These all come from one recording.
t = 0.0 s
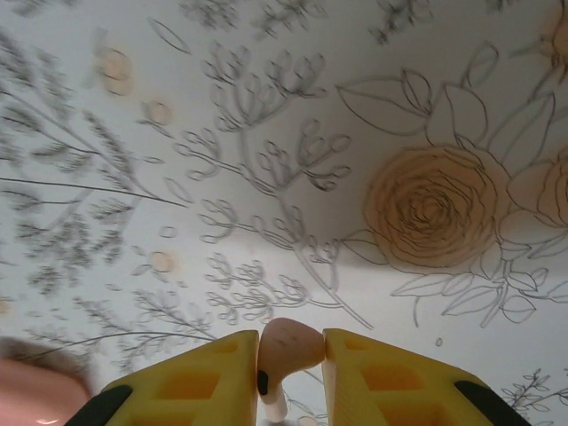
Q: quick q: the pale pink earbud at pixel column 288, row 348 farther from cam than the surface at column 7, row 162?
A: no
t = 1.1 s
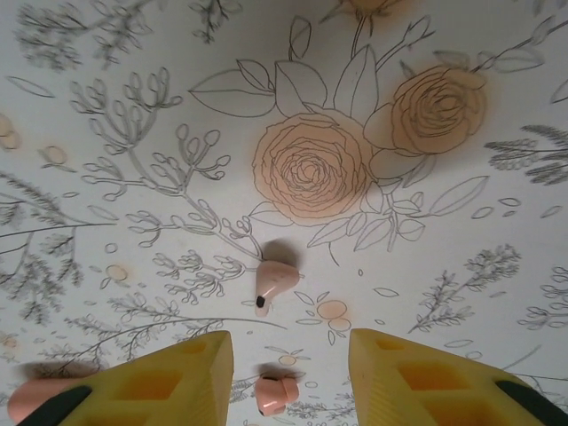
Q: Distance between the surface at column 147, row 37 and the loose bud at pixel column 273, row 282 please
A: 8.8 cm
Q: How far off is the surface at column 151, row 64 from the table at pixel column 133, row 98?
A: 1.3 cm
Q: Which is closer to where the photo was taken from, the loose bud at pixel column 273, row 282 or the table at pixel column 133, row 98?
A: the table
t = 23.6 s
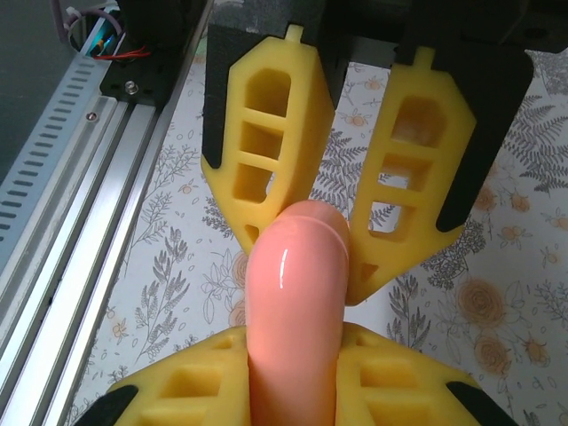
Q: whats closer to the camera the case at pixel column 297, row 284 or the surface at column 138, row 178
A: the case at pixel column 297, row 284
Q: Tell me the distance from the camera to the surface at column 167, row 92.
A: 37.0 cm
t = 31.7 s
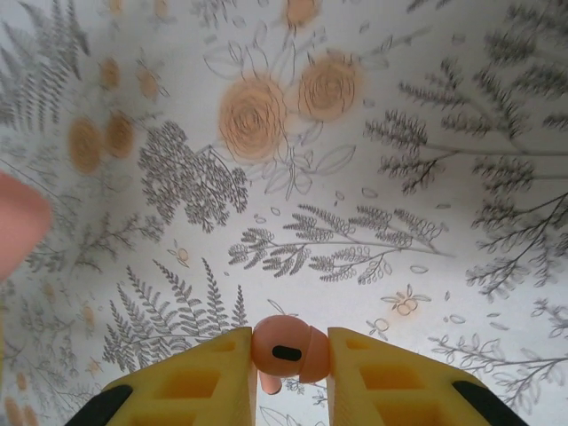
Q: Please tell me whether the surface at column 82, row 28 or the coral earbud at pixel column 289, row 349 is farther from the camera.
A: the surface at column 82, row 28
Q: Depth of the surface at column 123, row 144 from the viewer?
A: 22.3 cm
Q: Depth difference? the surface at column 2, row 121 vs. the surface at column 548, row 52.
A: 19.1 cm
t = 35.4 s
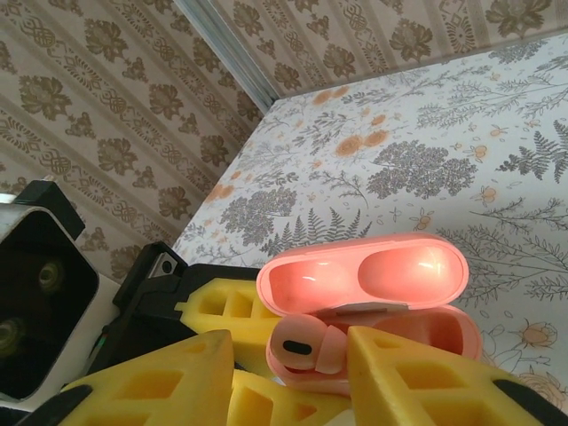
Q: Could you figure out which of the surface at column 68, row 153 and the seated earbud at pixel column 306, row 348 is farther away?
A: the surface at column 68, row 153
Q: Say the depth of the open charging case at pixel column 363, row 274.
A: 10.0 cm
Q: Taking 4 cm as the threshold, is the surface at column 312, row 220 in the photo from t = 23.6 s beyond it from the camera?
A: yes
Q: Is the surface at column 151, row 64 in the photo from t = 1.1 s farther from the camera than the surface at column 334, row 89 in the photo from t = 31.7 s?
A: no
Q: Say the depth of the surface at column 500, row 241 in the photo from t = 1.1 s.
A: 12.2 cm
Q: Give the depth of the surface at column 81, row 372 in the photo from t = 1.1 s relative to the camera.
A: 19.5 cm
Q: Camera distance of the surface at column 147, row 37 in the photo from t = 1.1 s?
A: 9.7 cm
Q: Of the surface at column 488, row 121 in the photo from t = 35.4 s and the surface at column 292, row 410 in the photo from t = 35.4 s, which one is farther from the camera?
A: the surface at column 488, row 121 in the photo from t = 35.4 s
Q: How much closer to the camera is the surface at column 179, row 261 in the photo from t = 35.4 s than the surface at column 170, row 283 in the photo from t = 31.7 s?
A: 4.6 cm
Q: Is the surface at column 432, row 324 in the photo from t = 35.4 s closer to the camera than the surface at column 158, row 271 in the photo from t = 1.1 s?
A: yes
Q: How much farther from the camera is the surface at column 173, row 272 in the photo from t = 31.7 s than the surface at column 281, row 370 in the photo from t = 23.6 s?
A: 14.6 cm
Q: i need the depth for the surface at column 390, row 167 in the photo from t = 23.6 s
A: 8.3 cm
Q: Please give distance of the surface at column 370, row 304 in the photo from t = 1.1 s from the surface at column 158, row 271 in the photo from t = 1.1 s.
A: 9.0 cm
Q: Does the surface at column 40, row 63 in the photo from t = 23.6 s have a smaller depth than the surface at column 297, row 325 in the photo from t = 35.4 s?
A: no
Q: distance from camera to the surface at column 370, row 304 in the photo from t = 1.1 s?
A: 14.4 cm
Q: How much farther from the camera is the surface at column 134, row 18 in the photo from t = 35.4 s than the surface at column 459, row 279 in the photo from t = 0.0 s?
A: 50.7 cm
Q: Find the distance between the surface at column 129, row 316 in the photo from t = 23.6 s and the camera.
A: 27.5 cm
